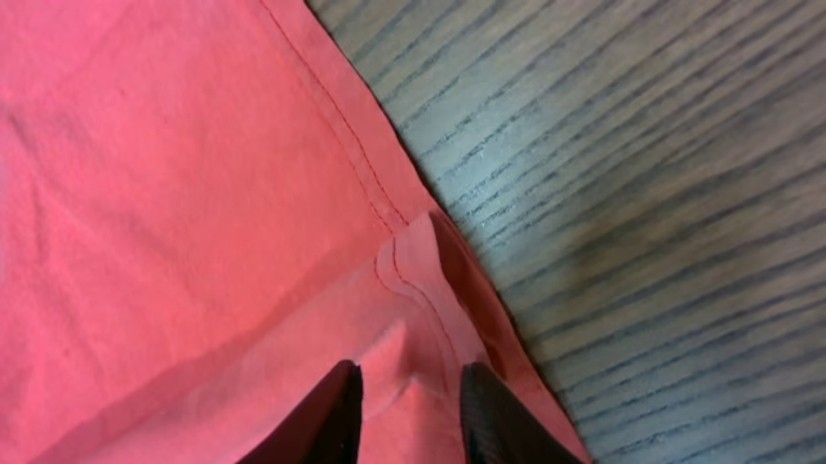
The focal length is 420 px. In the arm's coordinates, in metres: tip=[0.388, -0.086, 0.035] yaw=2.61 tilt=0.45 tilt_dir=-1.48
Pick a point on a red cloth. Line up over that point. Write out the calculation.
Red cloth: at (234, 250)
Where the gripper would land: (440, 336)
Offset right in the image ≈ -0.082 m
Offset up in the image ≈ 0.021 m
Image right, in the arm's axes = (cos(yaw), sin(yaw)) = (cos(2.61), sin(2.61)) = (-0.862, 0.507)
Image up, in the arm's axes = (-sin(yaw), cos(yaw)) = (-0.507, -0.862)
Move = offset right * image right + offset up * image up = -0.082 * (-0.862, 0.507) + 0.021 * (-0.507, -0.862) = (0.060, -0.060) m
New position = tip + move = (0.388, -0.086) + (0.060, -0.060) = (0.448, -0.146) m
Length of the move = sqrt(0.060^2 + (-0.060)^2) = 0.085 m
Lined up to begin with (within 0.02 m)? 0.085 >= 0.02, so no
